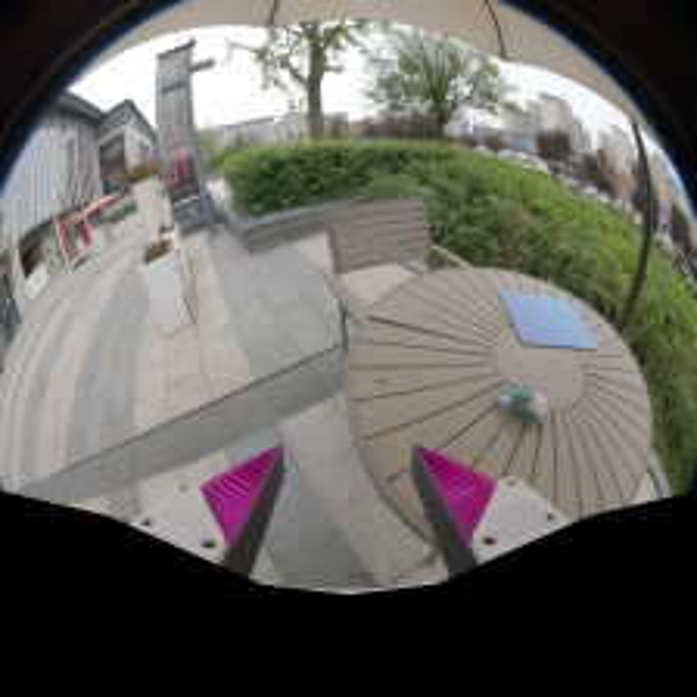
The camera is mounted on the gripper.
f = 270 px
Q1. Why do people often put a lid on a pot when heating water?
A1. The lid traps heat, so the water boils faster and uses less energy.

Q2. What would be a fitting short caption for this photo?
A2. Gripper beside an outdoor patio table

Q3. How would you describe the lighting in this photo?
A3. It is soft, even daylight under a pale, bright sky.

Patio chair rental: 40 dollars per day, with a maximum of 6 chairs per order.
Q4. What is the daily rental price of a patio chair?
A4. 40 dollars

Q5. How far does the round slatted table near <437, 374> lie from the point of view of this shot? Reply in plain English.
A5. It's roughly 46.6 centimeters from the lens.

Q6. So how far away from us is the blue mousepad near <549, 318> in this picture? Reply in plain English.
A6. 55.4 centimeters, roughly.

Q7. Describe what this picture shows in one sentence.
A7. A gripper with magenta-lined fingers is near a round slatted outdoor table holding a flat blue sheet and a small rounded greenish object, with a chair, hedges and a paved walkway around it.

